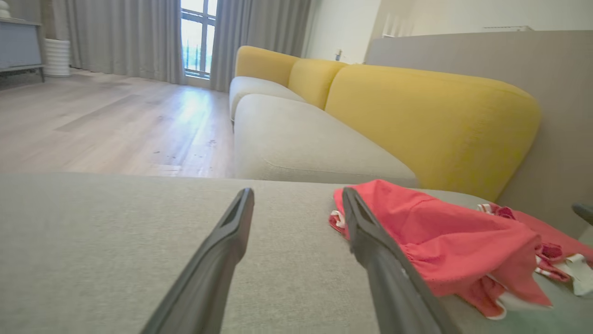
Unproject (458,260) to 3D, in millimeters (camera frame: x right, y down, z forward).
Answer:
(156, 80, 212)

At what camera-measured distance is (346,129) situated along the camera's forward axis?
3.402ft

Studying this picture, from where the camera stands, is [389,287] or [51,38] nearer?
[389,287]

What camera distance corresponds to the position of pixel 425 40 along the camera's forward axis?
47.78 inches

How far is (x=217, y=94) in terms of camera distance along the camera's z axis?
3.036 meters

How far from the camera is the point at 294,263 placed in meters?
0.239

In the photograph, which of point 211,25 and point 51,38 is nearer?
point 51,38

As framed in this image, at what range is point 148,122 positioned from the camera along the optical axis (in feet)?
5.182

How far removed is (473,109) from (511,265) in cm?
63.3

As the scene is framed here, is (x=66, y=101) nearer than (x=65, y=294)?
No

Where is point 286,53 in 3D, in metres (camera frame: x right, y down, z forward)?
(-0.152, -1.829, 3.349)

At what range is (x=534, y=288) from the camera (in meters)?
0.201

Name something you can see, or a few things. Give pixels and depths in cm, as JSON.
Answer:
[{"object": "red garment", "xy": [444, 236], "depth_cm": 23.3}]

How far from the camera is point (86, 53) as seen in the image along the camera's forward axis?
2.718 meters

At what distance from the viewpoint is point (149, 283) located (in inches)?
7.43

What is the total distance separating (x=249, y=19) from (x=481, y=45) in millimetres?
3003

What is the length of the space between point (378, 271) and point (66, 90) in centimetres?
281.2

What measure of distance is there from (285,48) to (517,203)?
132.66 inches
